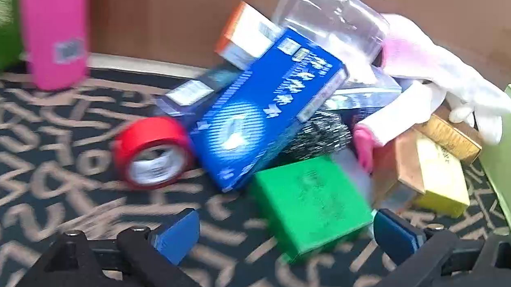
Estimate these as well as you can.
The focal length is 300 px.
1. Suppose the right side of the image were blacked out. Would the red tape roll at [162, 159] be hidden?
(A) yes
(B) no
(B)
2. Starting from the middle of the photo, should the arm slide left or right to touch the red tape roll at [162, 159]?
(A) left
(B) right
(A)
